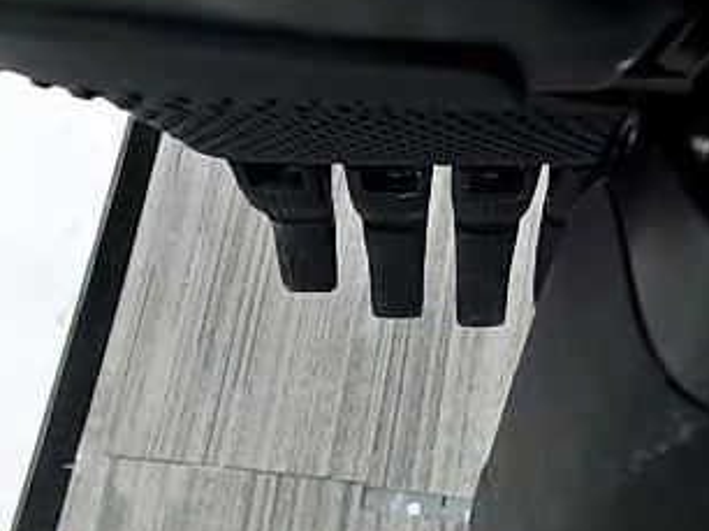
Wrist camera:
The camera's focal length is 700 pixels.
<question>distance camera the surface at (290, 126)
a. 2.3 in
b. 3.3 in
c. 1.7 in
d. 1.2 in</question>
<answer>b.</answer>
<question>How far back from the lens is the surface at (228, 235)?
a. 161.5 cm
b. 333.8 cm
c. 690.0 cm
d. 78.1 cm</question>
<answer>d.</answer>
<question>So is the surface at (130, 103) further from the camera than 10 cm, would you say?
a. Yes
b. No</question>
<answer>b.</answer>
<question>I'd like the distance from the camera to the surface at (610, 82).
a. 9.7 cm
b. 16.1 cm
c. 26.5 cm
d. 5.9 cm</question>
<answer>d.</answer>
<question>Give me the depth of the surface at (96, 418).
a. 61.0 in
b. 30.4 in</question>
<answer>b.</answer>
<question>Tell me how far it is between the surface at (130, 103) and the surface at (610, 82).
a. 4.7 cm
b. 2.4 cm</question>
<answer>a.</answer>
